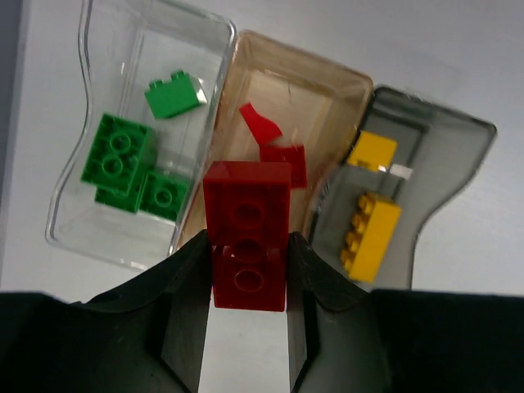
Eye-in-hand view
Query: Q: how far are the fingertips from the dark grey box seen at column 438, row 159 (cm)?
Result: My estimate: 17.2 centimetres.
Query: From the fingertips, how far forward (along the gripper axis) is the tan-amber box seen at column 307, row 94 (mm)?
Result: About 132 millimetres, forward only.
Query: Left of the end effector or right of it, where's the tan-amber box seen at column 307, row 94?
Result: For the tan-amber box seen at column 307, row 94, it's right.
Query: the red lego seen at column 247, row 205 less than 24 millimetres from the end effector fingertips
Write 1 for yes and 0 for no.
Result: 0
